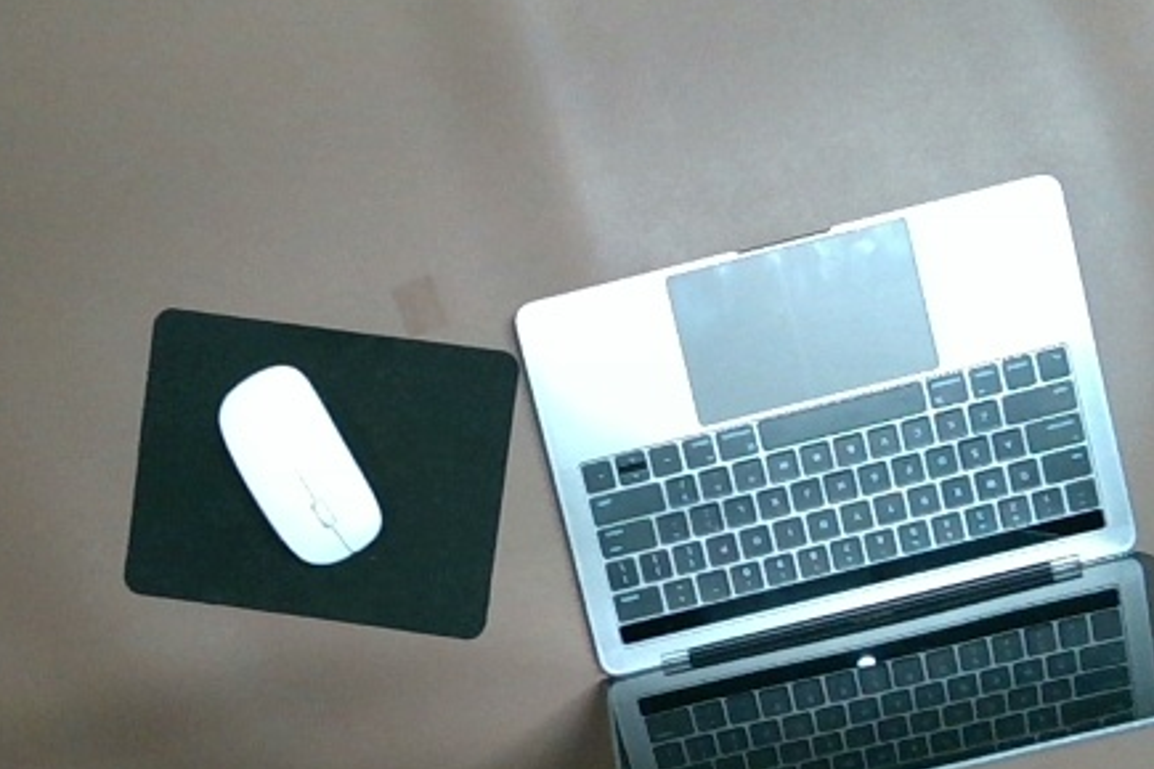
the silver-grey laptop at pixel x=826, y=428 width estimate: 8.2 in
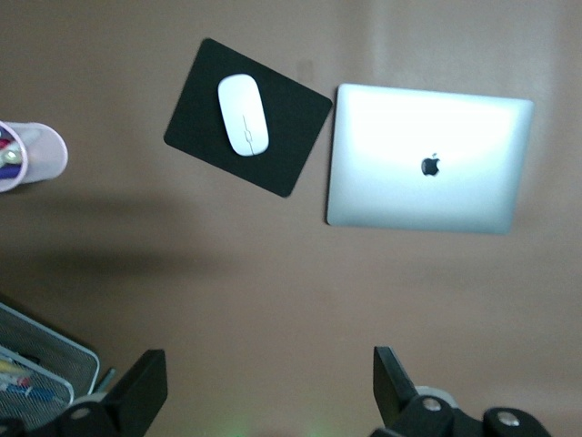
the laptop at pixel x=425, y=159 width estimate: 8.3 in
